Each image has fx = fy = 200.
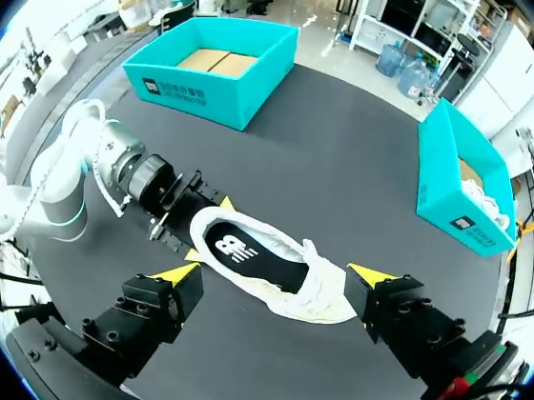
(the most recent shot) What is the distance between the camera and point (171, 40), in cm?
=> 41.3cm
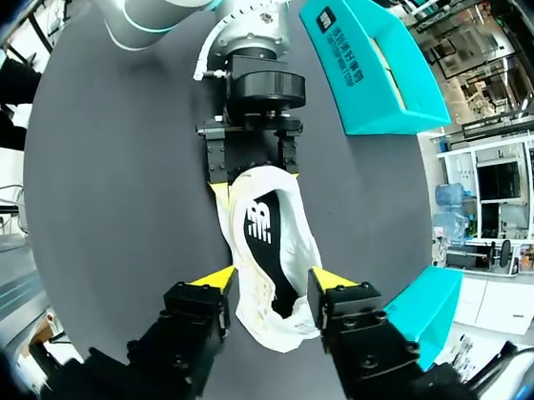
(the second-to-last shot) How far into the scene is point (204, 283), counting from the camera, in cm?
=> 30.7cm
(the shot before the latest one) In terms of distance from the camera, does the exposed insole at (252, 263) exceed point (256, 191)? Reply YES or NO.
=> NO
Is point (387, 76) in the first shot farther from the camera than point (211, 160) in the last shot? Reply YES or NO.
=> YES
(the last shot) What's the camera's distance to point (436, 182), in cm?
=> 183.3cm
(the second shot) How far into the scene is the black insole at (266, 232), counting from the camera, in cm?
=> 25.9cm
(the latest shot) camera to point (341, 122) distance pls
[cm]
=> 35.8cm
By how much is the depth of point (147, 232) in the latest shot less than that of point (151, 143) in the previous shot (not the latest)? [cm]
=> 15.3cm
